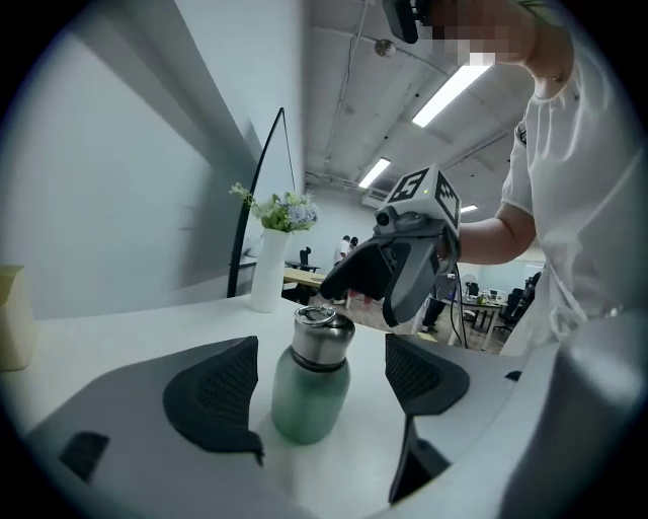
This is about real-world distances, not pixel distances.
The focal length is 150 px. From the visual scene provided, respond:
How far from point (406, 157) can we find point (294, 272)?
10.884 feet

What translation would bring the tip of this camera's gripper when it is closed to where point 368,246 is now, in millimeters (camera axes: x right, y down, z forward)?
(50, -72, 86)

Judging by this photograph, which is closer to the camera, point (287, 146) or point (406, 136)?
point (287, 146)

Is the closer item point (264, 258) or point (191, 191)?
point (264, 258)

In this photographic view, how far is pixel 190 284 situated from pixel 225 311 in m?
0.589

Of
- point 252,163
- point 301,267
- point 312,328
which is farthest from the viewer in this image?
point 301,267

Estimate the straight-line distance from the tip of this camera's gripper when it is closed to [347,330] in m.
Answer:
0.010

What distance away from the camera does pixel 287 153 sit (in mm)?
1027

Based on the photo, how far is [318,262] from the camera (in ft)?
15.282

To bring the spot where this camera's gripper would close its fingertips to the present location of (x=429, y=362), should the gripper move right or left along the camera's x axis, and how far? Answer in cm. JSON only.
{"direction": "right", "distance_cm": 3.7}

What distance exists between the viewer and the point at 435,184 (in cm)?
12.7

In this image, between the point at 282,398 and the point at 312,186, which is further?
the point at 312,186

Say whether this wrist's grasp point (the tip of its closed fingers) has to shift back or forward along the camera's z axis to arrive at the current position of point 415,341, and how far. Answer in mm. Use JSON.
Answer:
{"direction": "back", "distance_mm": 39}

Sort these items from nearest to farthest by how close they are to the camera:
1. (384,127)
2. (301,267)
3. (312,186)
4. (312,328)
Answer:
(312,328) < (384,127) < (301,267) < (312,186)

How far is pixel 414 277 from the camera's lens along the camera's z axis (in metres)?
0.110

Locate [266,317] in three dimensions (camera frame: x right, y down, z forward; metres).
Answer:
(-0.153, 0.152, 0.384)

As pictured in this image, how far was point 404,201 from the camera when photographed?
15.6 cm

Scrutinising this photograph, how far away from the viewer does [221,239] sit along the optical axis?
93.2 centimetres

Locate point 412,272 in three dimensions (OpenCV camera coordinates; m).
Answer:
(0.072, 0.009, 0.115)

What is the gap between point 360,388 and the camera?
0.203 metres

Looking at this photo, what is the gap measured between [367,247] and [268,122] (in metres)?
1.251

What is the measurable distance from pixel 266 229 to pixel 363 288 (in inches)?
12.39

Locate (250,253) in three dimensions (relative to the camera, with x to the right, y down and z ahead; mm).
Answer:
(-357, -35, 703)

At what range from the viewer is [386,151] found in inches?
106.19

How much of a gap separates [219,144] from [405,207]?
99.4 cm

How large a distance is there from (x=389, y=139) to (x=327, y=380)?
11.546 feet

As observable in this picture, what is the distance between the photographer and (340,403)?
10.8 centimetres
